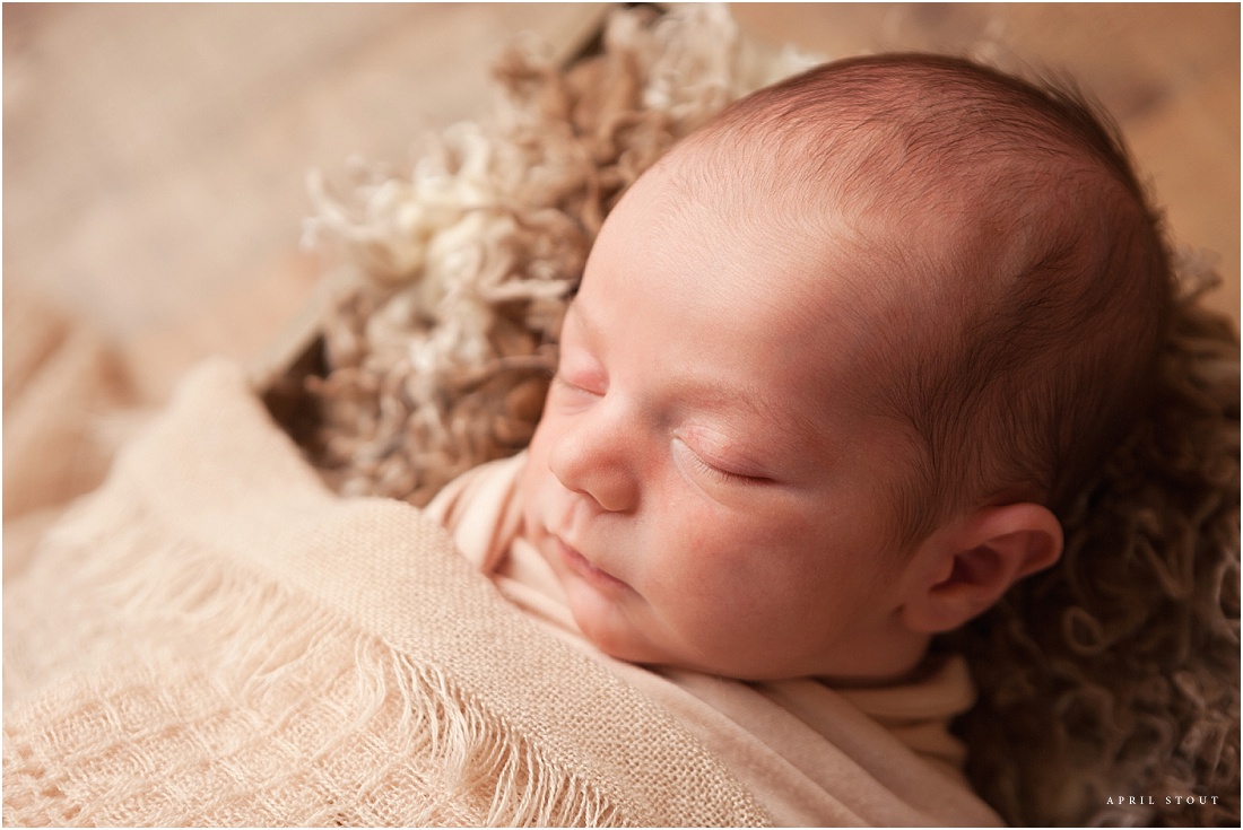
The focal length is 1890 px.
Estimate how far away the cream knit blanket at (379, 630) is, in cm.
31.9
